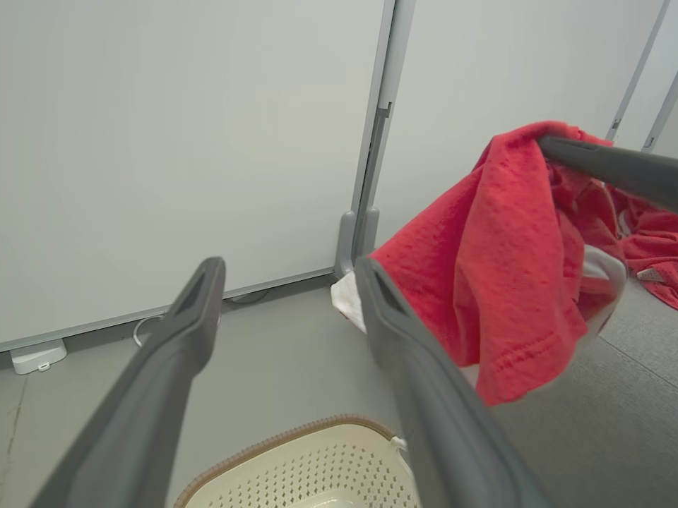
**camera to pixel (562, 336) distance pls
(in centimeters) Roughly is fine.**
17 cm

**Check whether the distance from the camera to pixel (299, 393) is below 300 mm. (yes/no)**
no

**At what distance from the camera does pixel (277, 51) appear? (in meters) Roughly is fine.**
0.60 m

